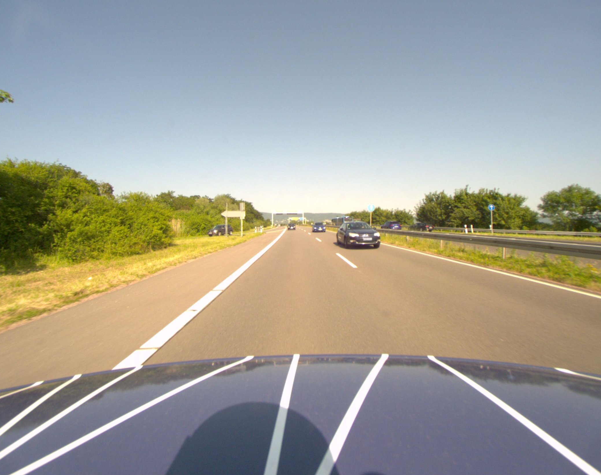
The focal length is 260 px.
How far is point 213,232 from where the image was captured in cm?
3655

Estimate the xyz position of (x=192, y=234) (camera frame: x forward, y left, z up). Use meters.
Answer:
(42.52, 17.62, 0.62)

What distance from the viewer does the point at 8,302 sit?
653 cm

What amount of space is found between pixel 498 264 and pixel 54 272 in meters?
17.0

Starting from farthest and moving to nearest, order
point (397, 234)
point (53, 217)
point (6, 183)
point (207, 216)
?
point (207, 216), point (397, 234), point (53, 217), point (6, 183)

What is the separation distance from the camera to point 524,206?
40.9m

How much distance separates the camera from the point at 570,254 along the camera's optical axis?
676 cm

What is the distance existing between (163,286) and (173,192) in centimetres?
7401

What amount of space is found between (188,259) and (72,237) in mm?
5663

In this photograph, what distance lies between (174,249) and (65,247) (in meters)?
5.88

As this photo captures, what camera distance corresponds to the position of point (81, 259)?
40.1 feet

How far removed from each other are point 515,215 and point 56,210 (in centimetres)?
4929

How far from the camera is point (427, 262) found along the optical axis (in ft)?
32.5

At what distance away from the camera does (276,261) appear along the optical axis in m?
11.3

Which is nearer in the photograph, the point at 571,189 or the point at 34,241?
the point at 34,241

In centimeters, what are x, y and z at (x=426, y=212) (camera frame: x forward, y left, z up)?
(4961, -2381, 476)

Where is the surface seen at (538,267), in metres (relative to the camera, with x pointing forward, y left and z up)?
(8.24, -7.34, -0.92)

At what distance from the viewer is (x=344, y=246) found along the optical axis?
16.4m

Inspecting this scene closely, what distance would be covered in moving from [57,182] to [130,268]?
356 inches

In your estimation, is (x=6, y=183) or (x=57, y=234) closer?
(x=6, y=183)

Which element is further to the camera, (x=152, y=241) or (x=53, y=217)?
(x=152, y=241)

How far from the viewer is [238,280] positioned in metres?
7.69

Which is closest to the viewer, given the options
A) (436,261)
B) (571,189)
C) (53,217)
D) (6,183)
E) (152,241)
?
(436,261)
